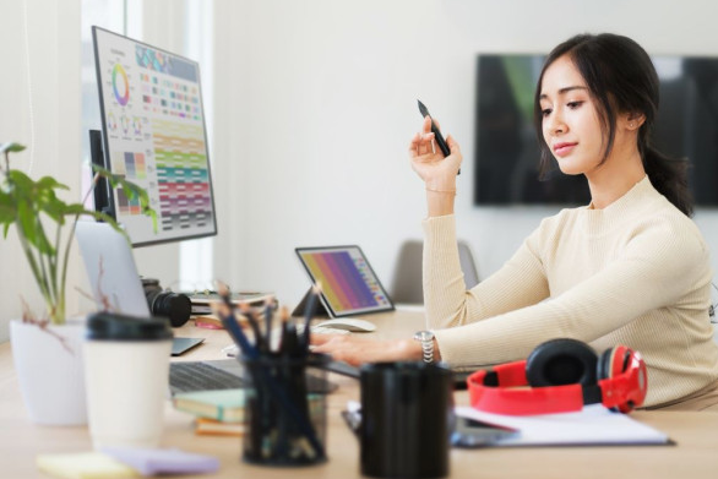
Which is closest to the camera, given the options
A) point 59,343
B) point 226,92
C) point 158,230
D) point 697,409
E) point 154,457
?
point 154,457

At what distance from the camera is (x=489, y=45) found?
14.7 ft

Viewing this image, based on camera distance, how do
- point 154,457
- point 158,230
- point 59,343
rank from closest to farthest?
point 154,457, point 59,343, point 158,230

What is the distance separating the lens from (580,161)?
181cm

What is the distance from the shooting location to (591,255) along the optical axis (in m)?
1.77

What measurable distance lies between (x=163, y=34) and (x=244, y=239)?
141 centimetres

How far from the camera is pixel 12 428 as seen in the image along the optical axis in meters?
1.04

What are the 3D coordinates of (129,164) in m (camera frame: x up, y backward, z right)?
(0.14, -1.84, -0.43)

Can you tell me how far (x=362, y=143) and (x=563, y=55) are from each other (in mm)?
2702

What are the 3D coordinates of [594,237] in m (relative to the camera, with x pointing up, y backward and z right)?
(0.00, -1.77, 0.42)

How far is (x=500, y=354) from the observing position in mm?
1425

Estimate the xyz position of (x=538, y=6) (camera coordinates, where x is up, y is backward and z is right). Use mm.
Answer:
(1057, -4468, 815)

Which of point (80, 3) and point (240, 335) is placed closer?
point (240, 335)

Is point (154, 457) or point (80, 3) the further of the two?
point (80, 3)

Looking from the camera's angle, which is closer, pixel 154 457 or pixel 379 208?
pixel 154 457

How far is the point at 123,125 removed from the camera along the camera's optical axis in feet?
6.01

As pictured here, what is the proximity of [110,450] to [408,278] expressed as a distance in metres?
3.36

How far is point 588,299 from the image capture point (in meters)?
1.45

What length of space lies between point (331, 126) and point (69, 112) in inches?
95.8

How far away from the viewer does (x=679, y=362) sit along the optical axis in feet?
5.28

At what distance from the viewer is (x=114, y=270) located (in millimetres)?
1402

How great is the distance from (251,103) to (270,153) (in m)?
0.25

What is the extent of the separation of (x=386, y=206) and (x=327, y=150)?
14.8 inches
